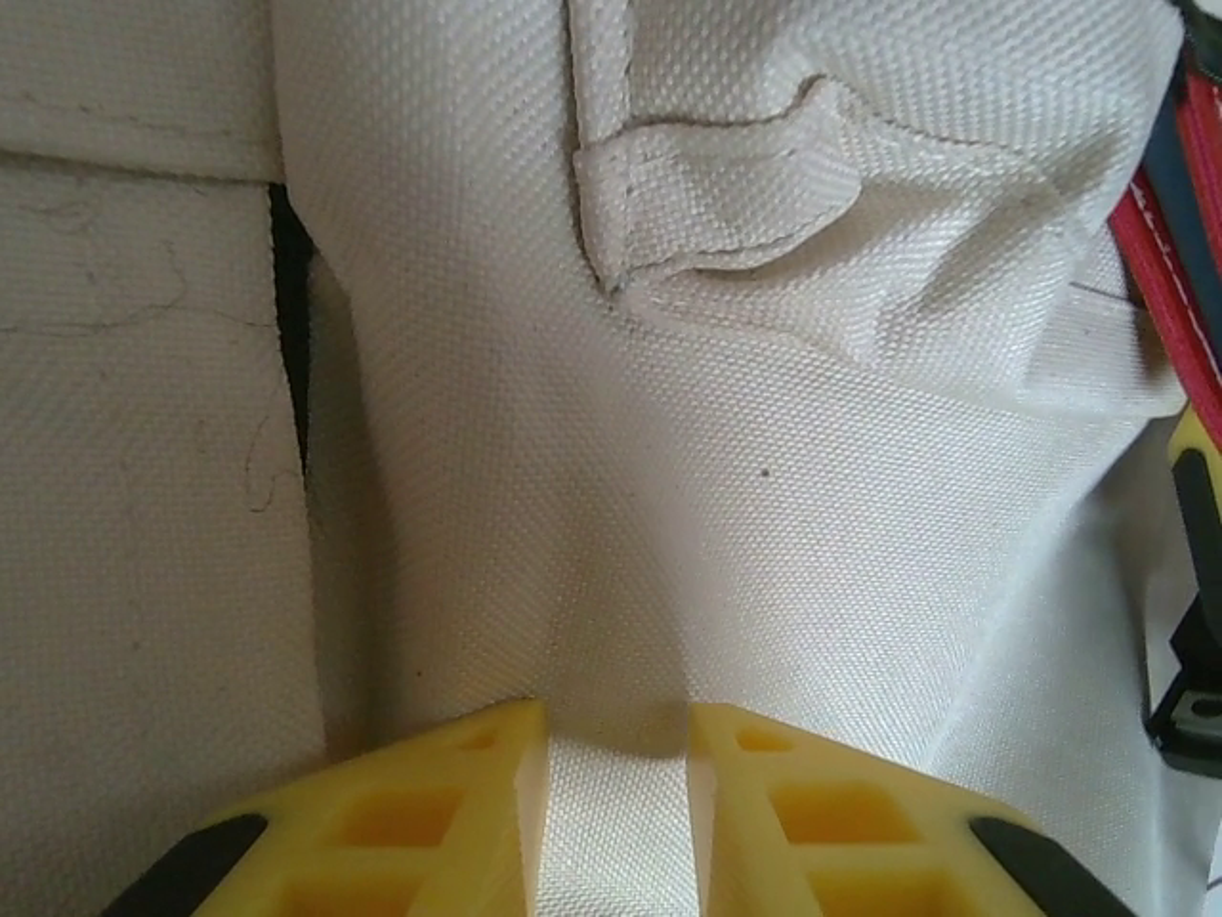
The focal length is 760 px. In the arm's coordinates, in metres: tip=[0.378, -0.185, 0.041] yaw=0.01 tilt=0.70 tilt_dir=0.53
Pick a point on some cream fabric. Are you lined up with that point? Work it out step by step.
Cream fabric: pixel (783, 478)
Going straight down, the gripper lands at: (616, 736)
Gap right in the picture: about 0.019 m
Gap up in the picture: about 0.032 m
Picture right, in the arm's axes = (cos(yaw), sin(yaw)) = (cos(0.01), sin(0.01)) = (1.000, 0.010)
Picture up, in the arm's axes = (-sin(yaw), cos(yaw)) = (-0.010, 1.000)
Move = gap right * picture right + gap up * picture up = 0.019 * (1.000, 0.010) + 0.032 * (-0.010, 1.000) = (0.019, 0.032) m
Goal = tip + move = (0.378, -0.185) + (0.019, 0.032) = (0.397, -0.153) m
Distance to move = sqrt(0.019^2 + 0.032^2) = 0.037 m
Lined up (within 0.02 m)? 0.037 >= 0.02, so no
